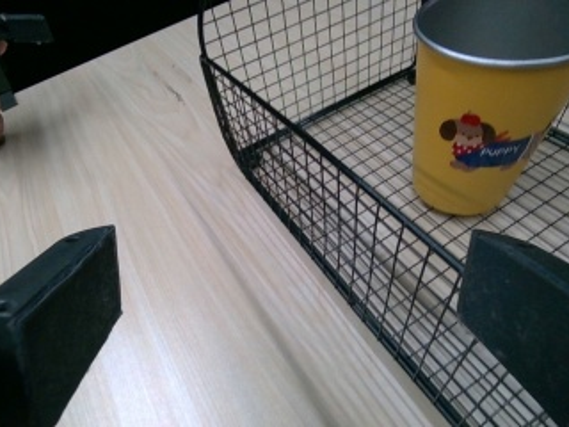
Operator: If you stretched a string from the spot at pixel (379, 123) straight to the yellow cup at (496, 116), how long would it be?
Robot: 15.1 centimeters
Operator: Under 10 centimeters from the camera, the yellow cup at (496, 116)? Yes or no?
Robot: No
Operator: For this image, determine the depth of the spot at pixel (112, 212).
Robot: 31.3 centimeters
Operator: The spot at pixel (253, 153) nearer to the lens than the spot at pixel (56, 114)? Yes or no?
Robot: Yes
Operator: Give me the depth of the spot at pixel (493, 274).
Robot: 8.4 centimeters
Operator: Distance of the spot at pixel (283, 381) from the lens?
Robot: 21.3 centimeters
